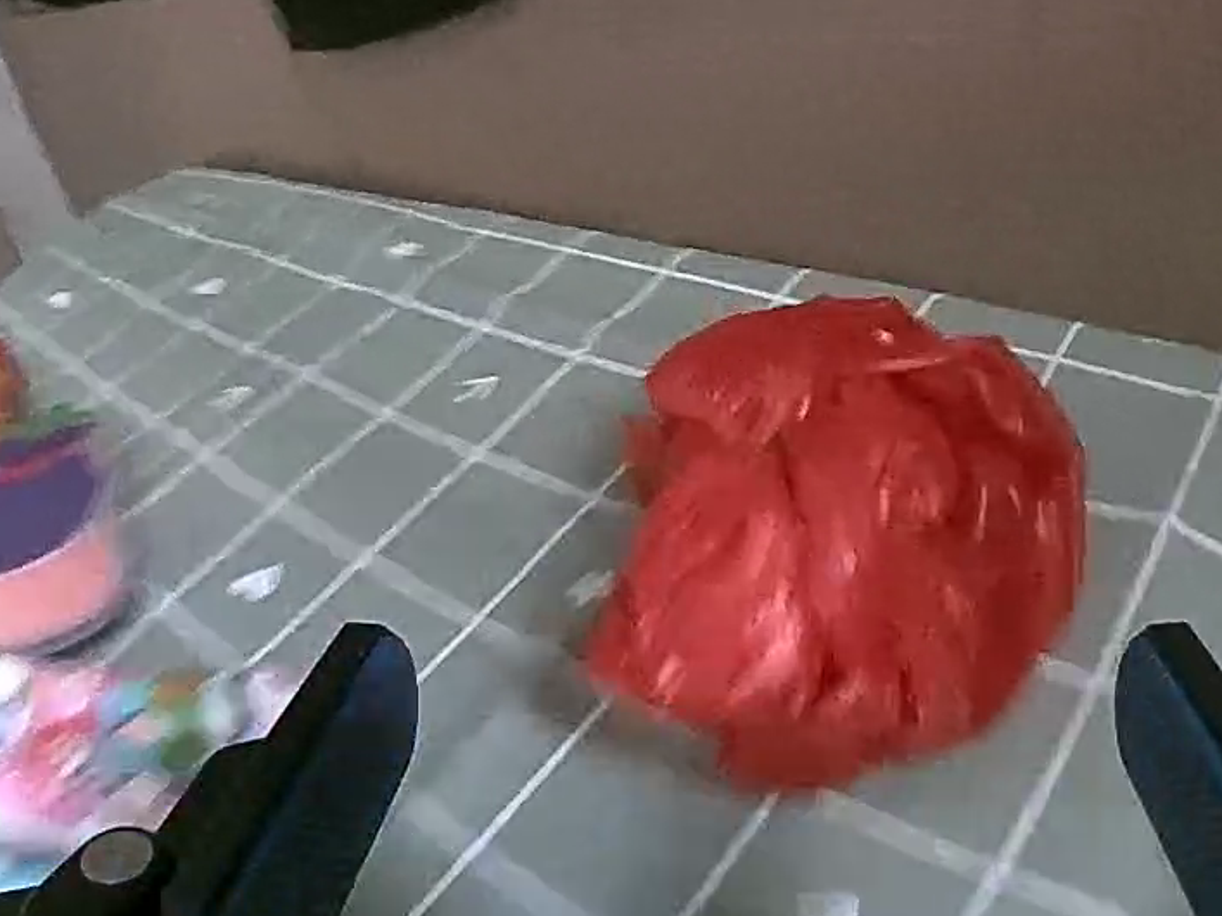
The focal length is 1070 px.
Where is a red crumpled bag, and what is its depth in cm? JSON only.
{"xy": [846, 533], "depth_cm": 19.1}
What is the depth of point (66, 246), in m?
0.50
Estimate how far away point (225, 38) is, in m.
0.49
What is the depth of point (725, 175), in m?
0.36
